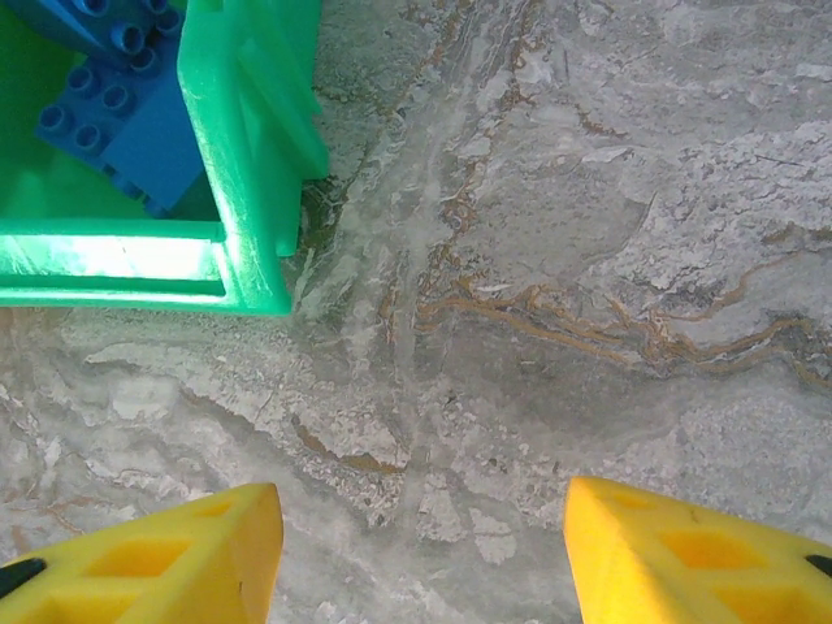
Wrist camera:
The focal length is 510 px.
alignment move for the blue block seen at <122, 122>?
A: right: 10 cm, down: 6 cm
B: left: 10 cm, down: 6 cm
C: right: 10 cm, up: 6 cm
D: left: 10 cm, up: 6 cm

D

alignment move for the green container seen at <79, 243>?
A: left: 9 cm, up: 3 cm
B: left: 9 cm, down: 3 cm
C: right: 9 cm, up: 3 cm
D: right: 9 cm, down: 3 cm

A

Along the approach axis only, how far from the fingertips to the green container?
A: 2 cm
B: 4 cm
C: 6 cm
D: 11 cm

C

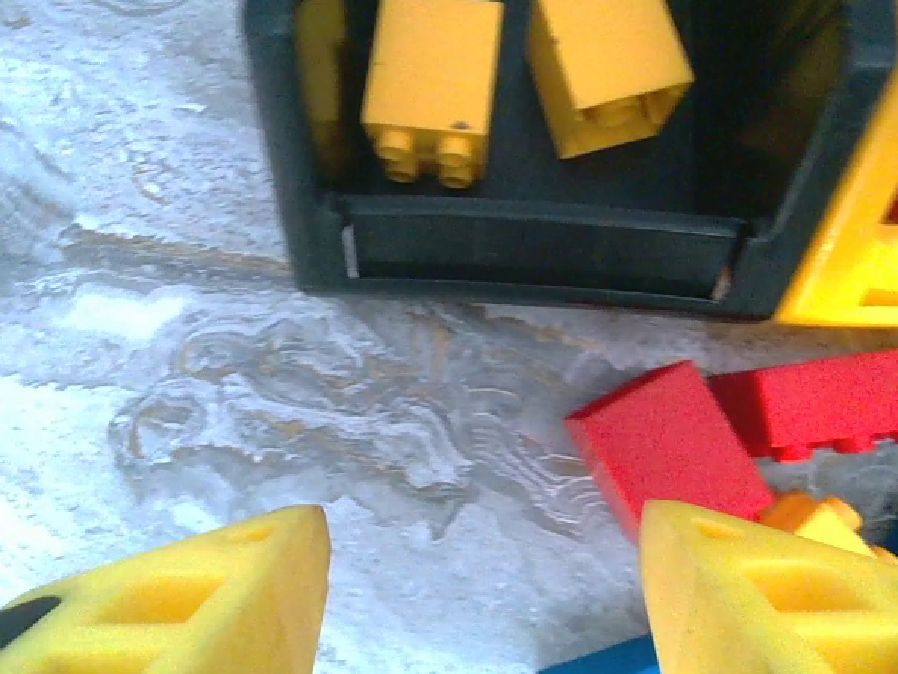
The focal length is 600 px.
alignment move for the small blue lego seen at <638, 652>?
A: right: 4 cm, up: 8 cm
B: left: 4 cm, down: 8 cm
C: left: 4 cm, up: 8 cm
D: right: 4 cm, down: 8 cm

D

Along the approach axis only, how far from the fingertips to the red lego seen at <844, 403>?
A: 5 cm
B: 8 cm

A

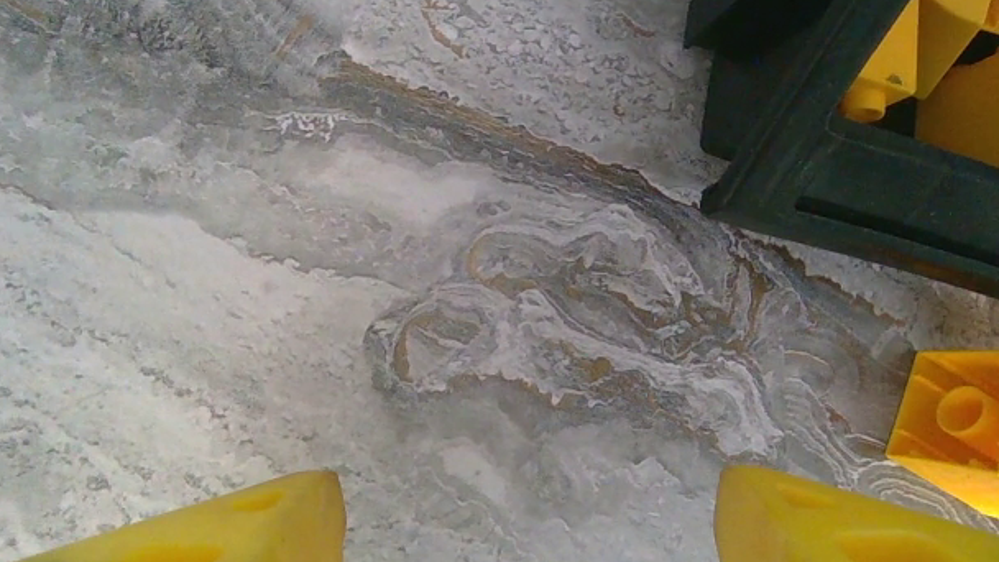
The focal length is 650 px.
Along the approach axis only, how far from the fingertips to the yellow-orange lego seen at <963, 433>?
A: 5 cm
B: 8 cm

A

